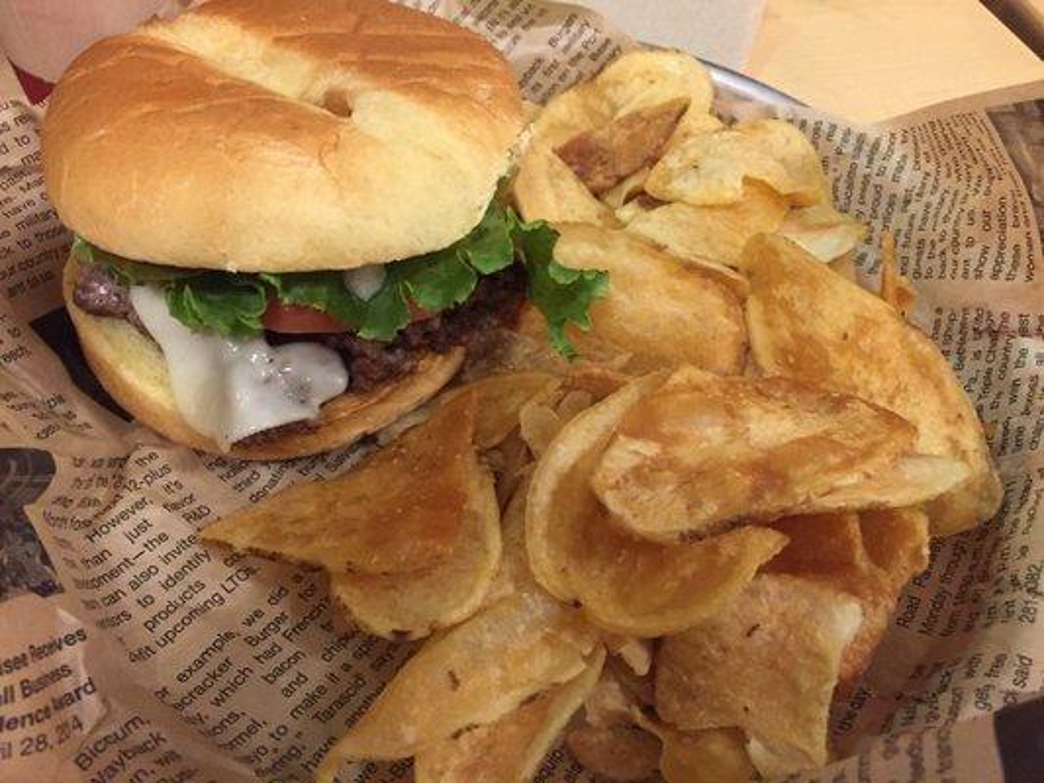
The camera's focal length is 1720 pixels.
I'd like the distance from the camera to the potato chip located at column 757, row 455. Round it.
0.35 m.
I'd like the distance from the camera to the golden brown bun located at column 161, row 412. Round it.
0.41 m.
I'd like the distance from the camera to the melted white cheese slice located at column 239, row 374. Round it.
0.40 m.
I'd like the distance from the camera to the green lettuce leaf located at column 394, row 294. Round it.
0.40 m.
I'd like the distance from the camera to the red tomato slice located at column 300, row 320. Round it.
0.40 m.
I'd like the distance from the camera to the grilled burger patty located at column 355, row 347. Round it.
0.41 m.
